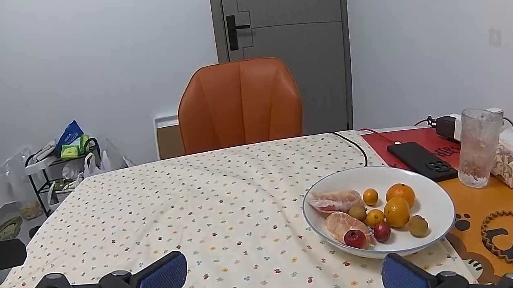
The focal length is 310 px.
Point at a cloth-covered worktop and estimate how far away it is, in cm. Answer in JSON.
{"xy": [212, 207], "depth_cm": 50.4}
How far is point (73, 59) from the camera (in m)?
1.659
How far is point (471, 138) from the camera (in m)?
0.432
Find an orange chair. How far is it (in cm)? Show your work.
Location: (238, 101)
Edge pixels: (177, 113), (300, 93)
Apparent size = √((300 - 177)² + (113 - 93)²) = 125 px
Physical size ≈ 46.9 cm
Distance = focal length · physical size / apparent size = 310 · 46.9 / 125 = 116.3 cm
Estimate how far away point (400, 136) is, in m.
0.704
